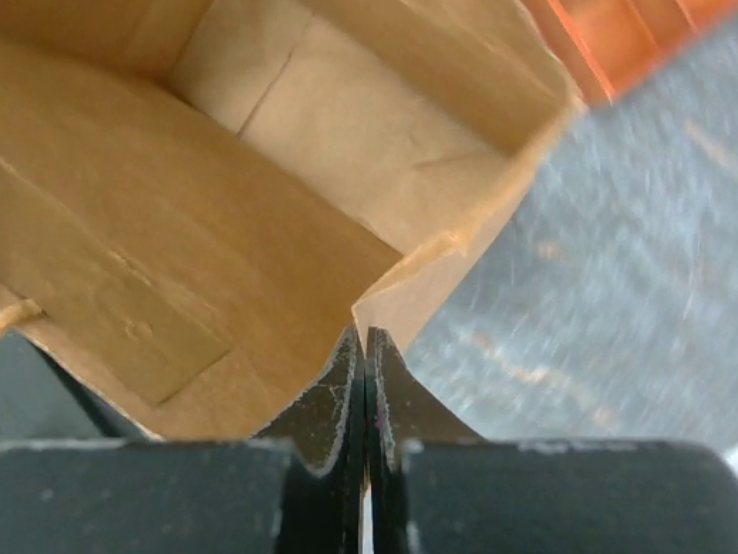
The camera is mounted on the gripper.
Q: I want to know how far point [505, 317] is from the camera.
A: 48.5 cm
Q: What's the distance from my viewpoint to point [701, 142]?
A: 48.9 cm
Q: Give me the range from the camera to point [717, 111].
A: 48.8 cm
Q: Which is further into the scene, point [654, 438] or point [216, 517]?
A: point [654, 438]
